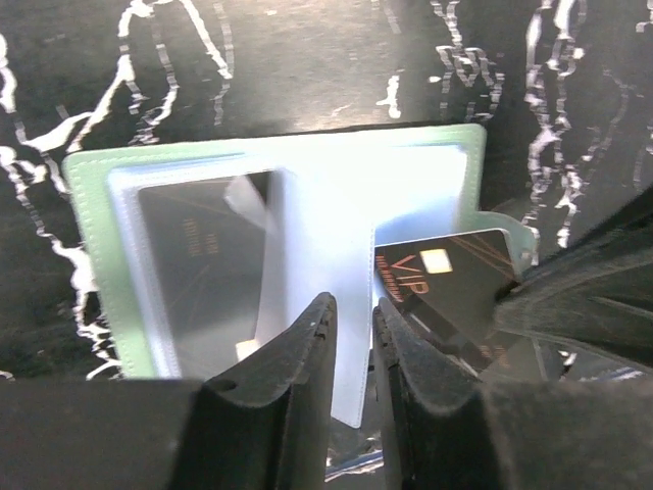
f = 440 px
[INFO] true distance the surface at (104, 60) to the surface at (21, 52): 1 inch
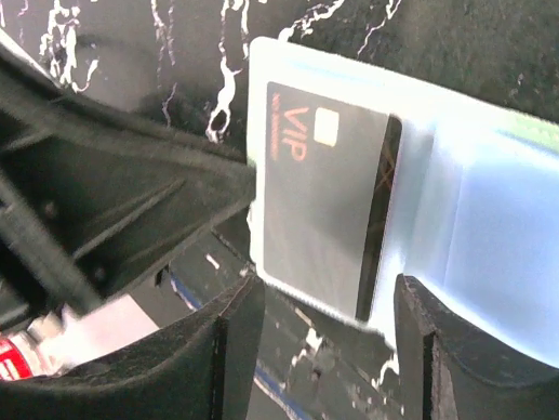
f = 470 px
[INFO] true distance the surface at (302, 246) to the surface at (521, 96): 4 inches
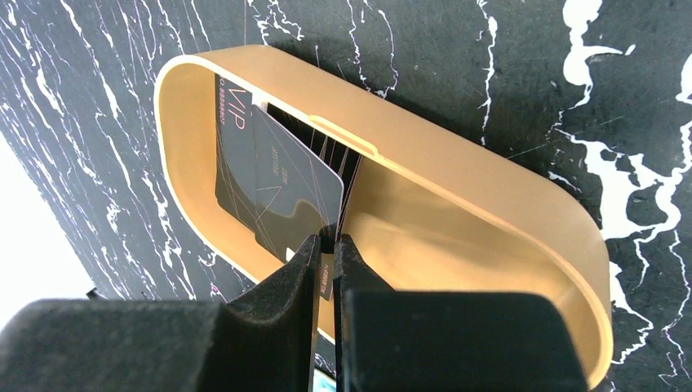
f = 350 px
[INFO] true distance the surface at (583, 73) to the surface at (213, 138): 6 inches
